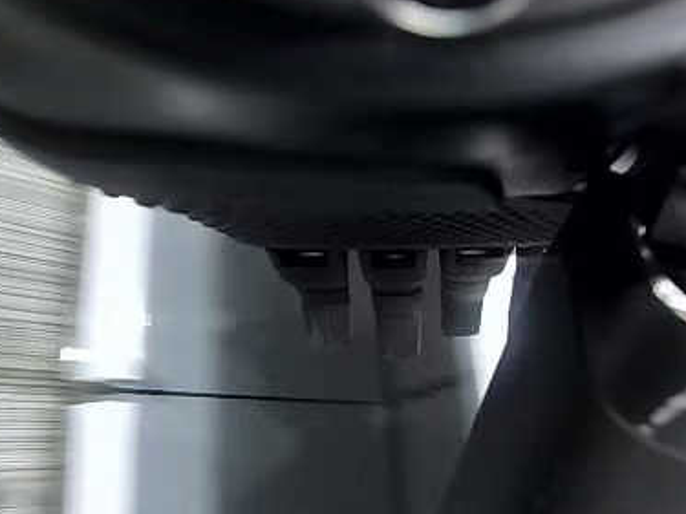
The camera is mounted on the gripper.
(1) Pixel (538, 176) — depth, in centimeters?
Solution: The camera is 6.0 cm from pixel (538, 176).
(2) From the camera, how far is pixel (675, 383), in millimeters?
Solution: I'd say 44 mm.
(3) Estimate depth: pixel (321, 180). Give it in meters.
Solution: It's 0.063 m away.
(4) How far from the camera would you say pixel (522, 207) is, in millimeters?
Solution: It's about 70 mm away.
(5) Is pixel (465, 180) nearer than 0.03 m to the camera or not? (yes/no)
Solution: no
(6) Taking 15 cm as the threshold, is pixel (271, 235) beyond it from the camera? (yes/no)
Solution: no
